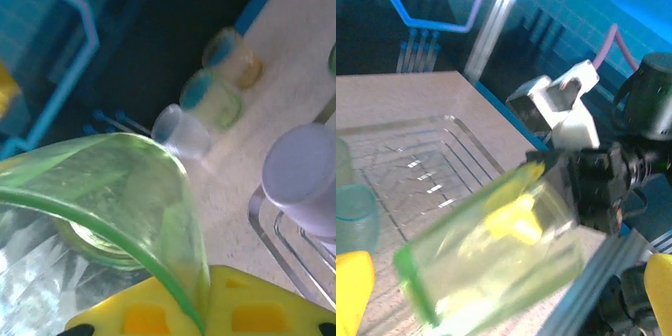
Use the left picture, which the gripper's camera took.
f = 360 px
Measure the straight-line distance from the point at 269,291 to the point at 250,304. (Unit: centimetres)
About 0.6 centimetres apart.
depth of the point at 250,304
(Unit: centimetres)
The point at 250,304 sits about 7.0 centimetres away.
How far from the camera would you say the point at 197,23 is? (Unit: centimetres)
The depth is 68.7 centimetres.
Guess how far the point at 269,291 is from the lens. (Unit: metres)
It's roughly 0.074 metres from the lens.
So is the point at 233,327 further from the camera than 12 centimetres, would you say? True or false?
false
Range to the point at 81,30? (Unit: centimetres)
Looks like 63.1 centimetres.
